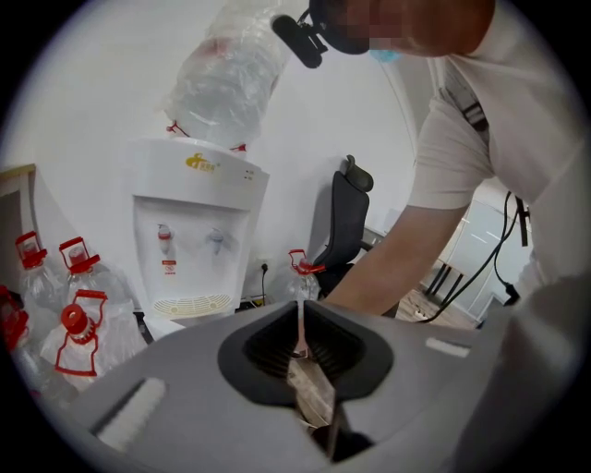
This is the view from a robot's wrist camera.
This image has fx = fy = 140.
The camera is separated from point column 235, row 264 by 0.37 metres.
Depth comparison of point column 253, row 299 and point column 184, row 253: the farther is point column 253, row 299.
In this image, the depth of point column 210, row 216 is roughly 0.27 metres.
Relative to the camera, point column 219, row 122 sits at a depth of 0.24 metres.
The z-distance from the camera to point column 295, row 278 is 0.64 metres.
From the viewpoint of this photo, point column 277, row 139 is 0.54 metres away.
